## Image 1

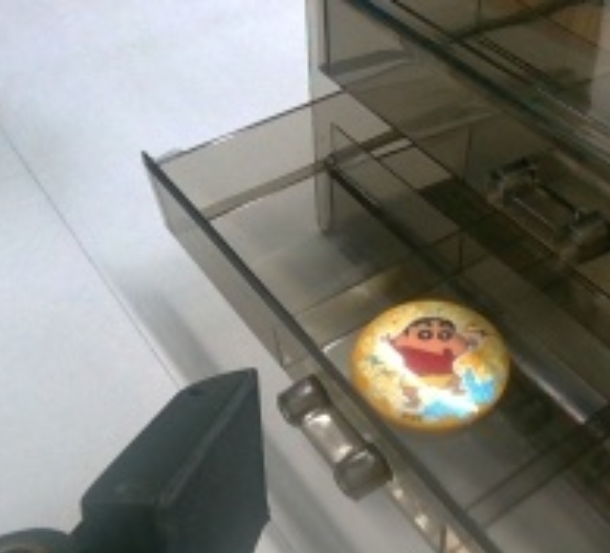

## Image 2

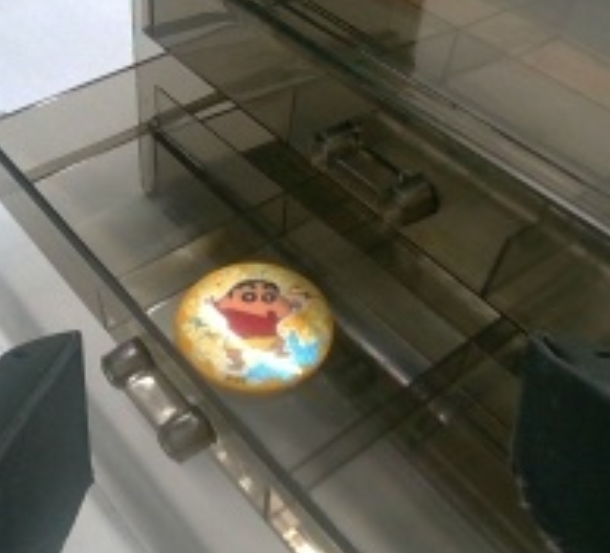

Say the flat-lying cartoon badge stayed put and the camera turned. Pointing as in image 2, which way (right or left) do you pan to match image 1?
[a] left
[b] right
a
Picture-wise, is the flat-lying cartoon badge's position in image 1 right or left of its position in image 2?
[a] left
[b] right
b
